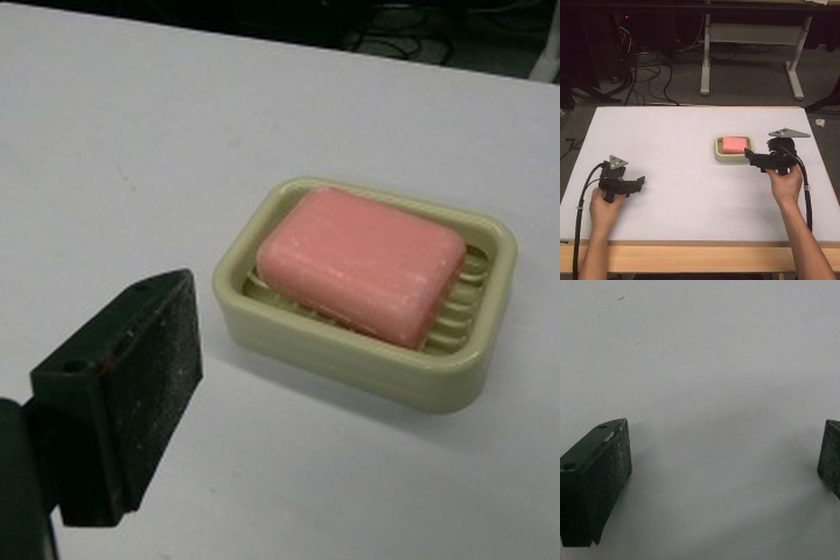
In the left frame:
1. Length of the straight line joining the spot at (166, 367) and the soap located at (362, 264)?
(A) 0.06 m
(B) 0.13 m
(B) 0.13 m
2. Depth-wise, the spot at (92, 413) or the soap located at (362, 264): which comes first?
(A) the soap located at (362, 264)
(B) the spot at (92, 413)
(B) the spot at (92, 413)
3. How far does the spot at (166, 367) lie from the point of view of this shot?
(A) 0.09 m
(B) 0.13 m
(A) 0.09 m
